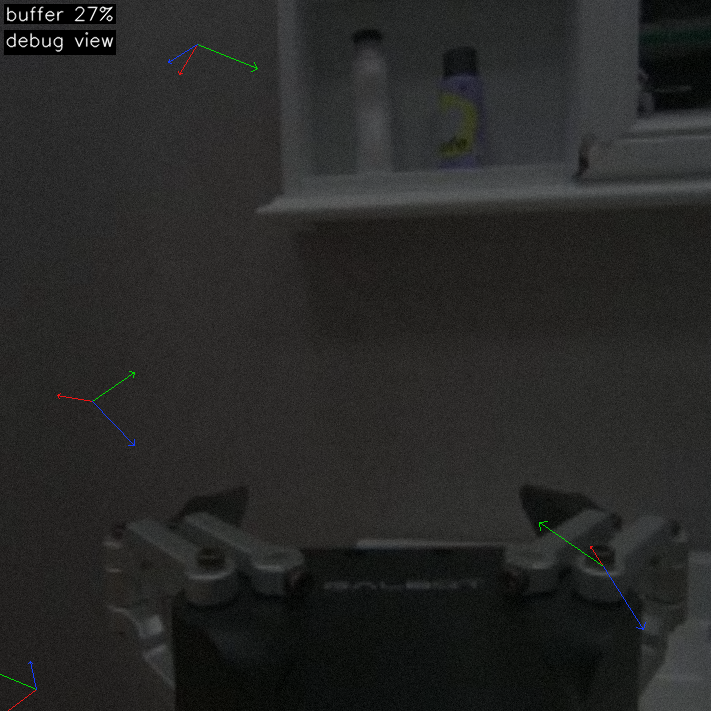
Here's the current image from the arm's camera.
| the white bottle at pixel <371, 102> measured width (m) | 0.034 |
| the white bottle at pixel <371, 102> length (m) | 0.138 |
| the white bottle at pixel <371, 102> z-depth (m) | 0.553 |
